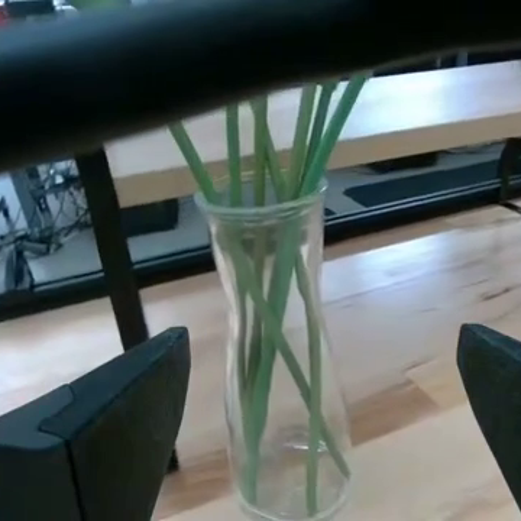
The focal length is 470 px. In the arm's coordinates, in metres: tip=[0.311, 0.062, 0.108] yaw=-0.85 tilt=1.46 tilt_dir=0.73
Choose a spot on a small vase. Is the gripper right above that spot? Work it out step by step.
Small vase: pixel (284, 397)
Going straight down, the gripper lands: below the picture
Offset right in the picture ~ -0.013 m
Offset up in the picture ~ 0.053 m
Picture right, in the arm's axes = (cos(yaw), sin(yaw)) = (cos(-0.85), sin(-0.85)) = (0.660, -0.751)
Picture up, in the arm's axes = (-sin(yaw), cos(yaw)) = (0.751, 0.660)
Move = offset right * picture right + offset up * picture up = -0.013 * (0.660, -0.751) + 0.053 * (0.751, 0.660) = (0.031, 0.045) m
New position = tip + move = (0.311, 0.062) + (0.031, 0.045) = (0.342, 0.107) m
Distance to move = sqrt(0.031**2 + 0.045**2) = 0.055 m
Lined up (within 0.02 m)? 0.055 >= 0.02, so no
